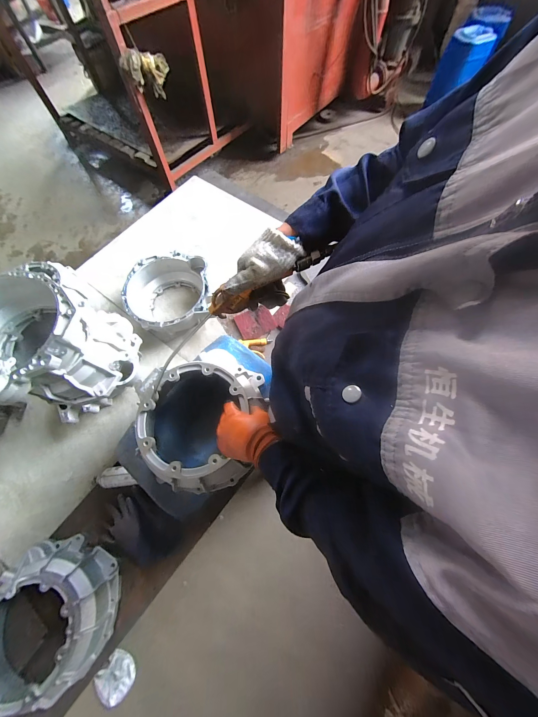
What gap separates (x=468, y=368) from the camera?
0.401ft

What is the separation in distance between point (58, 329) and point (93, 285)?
0.594 meters

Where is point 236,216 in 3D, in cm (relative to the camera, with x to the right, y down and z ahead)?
(-17.1, -74.1, 128.3)

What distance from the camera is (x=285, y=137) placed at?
1.994 m

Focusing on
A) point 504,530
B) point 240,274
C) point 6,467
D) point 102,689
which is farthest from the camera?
point 102,689

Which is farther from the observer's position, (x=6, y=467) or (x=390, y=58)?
(x=390, y=58)

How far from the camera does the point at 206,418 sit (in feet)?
2.231

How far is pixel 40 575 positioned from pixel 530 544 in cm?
98.2

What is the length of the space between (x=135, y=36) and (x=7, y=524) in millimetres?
2216

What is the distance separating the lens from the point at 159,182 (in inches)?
76.95

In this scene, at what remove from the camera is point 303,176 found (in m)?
1.891

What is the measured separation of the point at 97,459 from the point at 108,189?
234.5 cm

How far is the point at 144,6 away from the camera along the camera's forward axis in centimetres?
118.2

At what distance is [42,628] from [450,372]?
3.671ft

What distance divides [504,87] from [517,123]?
3.5 cm

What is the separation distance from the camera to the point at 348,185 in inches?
12.59

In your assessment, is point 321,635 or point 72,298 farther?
point 321,635

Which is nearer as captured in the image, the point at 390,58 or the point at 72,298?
the point at 72,298

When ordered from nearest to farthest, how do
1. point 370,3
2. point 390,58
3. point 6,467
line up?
point 6,467 < point 370,3 < point 390,58

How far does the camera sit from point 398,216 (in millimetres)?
199

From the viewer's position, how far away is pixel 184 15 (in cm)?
132.9

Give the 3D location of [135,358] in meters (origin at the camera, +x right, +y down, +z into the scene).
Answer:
(-0.456, -0.002, 0.840)

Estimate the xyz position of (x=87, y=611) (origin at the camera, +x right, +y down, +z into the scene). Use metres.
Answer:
(-0.444, 0.620, 0.602)
